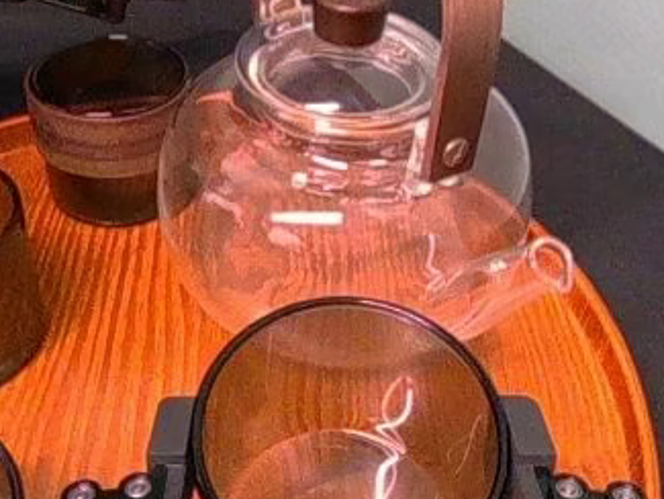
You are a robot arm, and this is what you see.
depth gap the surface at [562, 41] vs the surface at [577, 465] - 8 inches.
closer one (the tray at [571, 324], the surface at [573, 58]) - The tray at [571, 324].
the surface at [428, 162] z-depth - 10 inches.
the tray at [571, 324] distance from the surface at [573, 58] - 8 inches.
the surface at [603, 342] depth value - 12 inches.
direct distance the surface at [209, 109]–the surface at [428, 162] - 4 inches.
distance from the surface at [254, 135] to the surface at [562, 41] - 11 inches.
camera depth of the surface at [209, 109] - 11 inches.
